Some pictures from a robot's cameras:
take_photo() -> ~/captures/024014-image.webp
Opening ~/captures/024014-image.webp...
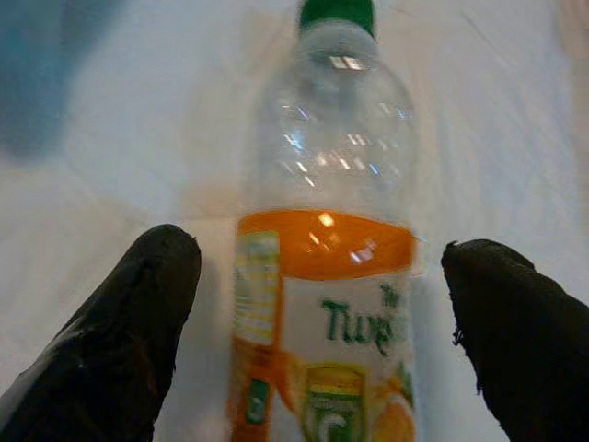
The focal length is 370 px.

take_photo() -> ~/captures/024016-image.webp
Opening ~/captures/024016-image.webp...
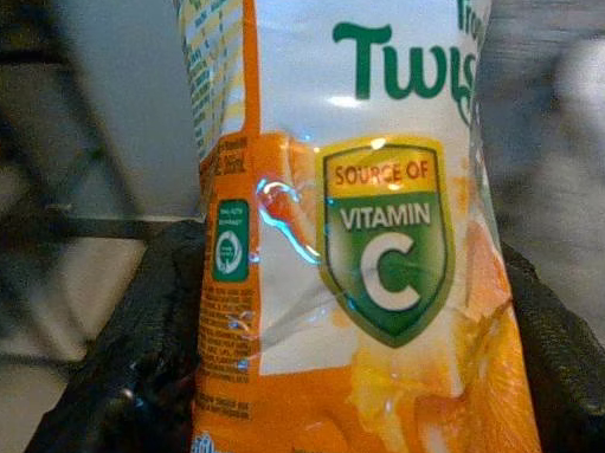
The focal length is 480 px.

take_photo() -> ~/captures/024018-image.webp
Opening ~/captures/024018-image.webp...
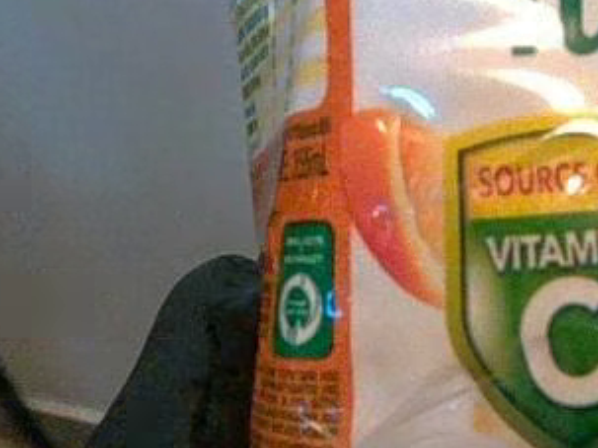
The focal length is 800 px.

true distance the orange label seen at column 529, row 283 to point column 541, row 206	0.6 centimeters
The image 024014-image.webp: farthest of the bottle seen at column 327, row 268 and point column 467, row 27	Point column 467, row 27
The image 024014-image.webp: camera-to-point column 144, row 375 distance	6.6 centimeters
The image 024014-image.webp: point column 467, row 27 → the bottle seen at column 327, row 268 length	16.3 centimeters
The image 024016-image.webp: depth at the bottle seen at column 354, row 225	6.0 centimeters
